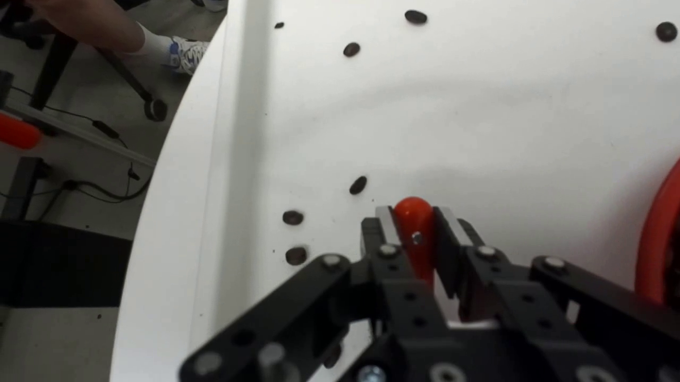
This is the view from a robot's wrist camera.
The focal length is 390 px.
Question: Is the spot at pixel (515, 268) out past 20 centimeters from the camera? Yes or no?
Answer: No

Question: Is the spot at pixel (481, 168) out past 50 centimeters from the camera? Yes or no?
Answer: No

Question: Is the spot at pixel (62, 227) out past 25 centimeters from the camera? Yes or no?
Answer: Yes

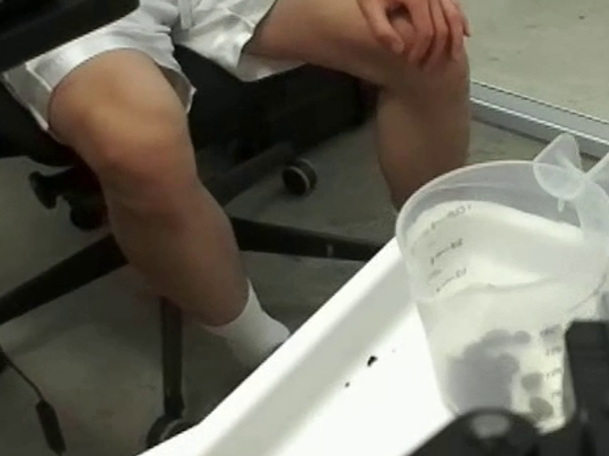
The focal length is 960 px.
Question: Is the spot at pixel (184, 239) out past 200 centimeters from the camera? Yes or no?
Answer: No

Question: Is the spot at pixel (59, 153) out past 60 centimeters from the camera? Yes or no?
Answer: Yes

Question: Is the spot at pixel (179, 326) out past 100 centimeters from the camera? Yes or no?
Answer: Yes

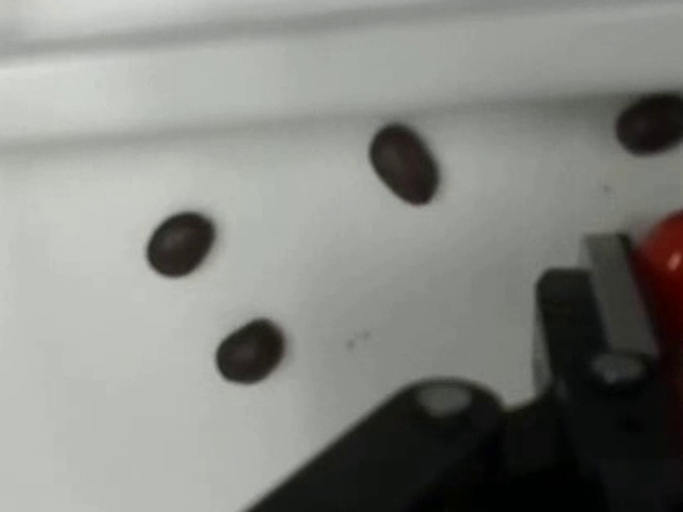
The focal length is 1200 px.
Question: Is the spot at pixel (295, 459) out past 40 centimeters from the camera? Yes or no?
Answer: No

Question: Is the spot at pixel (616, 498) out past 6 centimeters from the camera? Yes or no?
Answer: Yes

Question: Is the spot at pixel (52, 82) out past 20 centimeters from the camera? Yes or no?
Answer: No

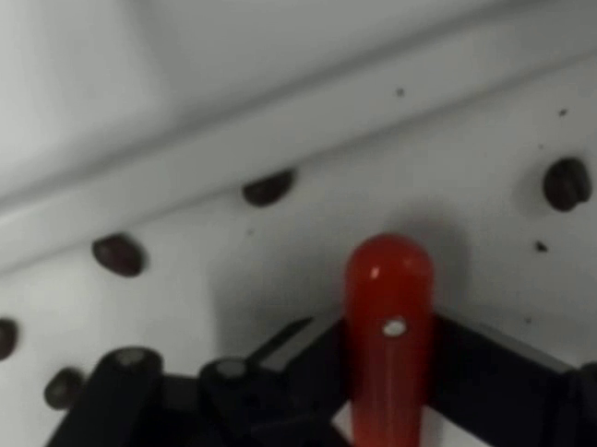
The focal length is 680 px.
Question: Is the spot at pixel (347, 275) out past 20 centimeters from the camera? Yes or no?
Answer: No

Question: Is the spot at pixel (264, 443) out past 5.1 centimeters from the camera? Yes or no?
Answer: Yes

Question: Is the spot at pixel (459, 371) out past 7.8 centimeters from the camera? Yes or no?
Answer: Yes

